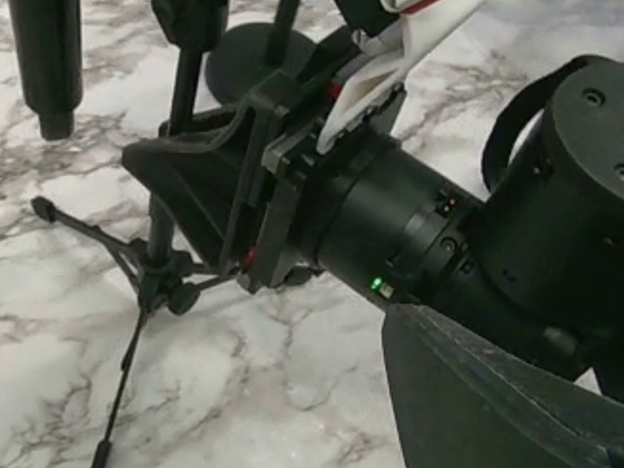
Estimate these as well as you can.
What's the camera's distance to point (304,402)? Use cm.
48.3
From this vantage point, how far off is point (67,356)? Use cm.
45.5
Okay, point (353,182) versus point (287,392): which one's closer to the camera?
point (353,182)
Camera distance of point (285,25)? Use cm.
58.4
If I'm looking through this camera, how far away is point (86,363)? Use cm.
45.7
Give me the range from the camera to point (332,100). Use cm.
27.5
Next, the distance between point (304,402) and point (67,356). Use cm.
15.3
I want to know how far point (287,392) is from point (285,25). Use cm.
28.2
